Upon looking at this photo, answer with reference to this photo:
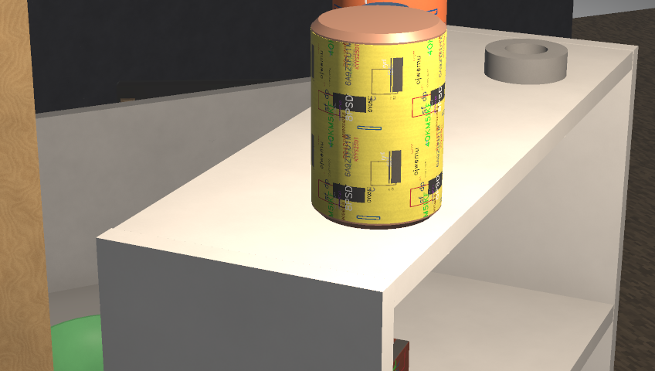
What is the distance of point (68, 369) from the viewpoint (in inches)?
63.04

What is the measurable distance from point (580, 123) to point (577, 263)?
125 millimetres

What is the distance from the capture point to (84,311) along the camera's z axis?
1.774 meters

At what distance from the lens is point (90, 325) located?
163.3 centimetres

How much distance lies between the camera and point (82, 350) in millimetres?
1622

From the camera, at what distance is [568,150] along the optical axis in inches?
47.35

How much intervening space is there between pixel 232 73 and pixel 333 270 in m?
4.009

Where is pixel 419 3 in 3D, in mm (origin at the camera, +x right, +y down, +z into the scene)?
(59, -117, 931)

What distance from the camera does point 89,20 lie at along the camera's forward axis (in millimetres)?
4220

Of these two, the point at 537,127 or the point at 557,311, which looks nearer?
the point at 537,127

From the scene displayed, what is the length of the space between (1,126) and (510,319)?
0.481 meters

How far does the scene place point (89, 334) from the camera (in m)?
1.631

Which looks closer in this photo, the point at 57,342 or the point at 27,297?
the point at 27,297

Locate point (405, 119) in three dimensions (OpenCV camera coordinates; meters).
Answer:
(0.041, -0.035, 0.771)

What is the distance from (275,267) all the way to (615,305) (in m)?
0.561

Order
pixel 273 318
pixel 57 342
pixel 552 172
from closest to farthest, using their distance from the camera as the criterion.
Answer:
pixel 273 318 → pixel 552 172 → pixel 57 342

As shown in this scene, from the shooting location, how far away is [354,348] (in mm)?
733
